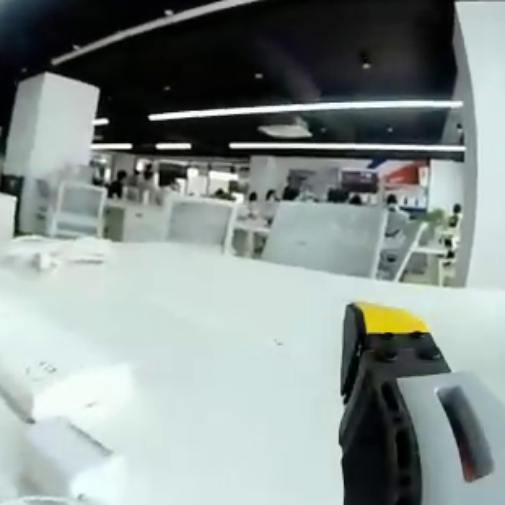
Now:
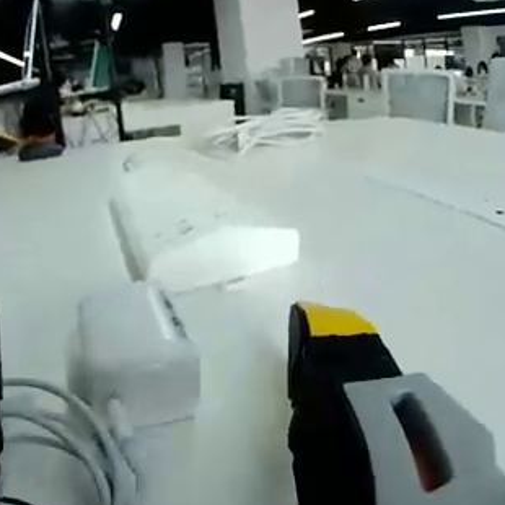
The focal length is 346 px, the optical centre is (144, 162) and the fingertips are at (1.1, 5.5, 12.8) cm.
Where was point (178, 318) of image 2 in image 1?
[94, 439]
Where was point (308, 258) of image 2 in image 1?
[137, 393]
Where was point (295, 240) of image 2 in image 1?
[127, 378]
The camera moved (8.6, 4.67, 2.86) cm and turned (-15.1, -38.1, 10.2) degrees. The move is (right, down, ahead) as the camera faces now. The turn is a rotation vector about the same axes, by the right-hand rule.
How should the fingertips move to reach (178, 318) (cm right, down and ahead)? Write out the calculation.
In image 1: (94, 439)
Lens distortion: significant, but it mostly cancels in the depth
With the camera's turn undone = (94, 439) rotated by (15.1, 38.1, -10.2) degrees = (377, 328)
Shift in x = 377 - 178 = 199 px
Pixels from centre = 377 - 144 = 233 px
Depth = (focal length * move right - pixels from centre * move ahead) / shift = (346 * 8.6 - 233 * 2.86) / 199 = (2975.6 - 666.38) / 199 = 2309.22 / 199 = 11.6 cm
Right of the camera: about 1.2 cm
Down from the camera: about 5.6 cm
From the fingertips = (right, down, depth) - fingertips = (1.2, 5.6, 11.6) - (1.1, 5.5, 12.8) = (0.1, 0.1, -1.2) cm
Between the fingers? yes
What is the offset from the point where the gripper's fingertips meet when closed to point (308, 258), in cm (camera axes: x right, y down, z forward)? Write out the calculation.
In image 1: (137, 393)
Lens distortion: too large to triangulate
Depth: about 19.4 cm
Right of the camera: about 10.3 cm
Down from the camera: about 6.0 cm
From the fingertips = (right, down, depth) - fingertips = (10.3, 6.0, 19.4) - (1.1, 5.5, 12.8) = (9.2, 0.5, 6.6) cm
Between the fingers? no
